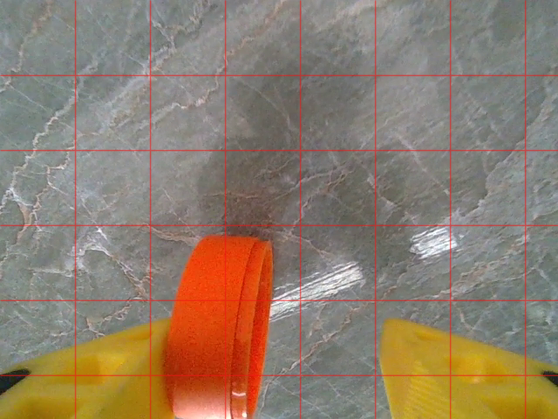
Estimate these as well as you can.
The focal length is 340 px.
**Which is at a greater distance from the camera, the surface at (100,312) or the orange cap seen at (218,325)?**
The surface at (100,312).

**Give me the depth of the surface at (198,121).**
0.105m.

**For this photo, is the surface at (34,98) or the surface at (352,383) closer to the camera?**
The surface at (34,98).

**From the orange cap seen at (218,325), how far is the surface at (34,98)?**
0.092m.

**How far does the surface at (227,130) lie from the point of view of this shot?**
0.106m.

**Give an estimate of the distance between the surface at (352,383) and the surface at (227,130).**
0.111m.

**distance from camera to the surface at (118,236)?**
0.122m.

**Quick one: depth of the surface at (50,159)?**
0.113m.

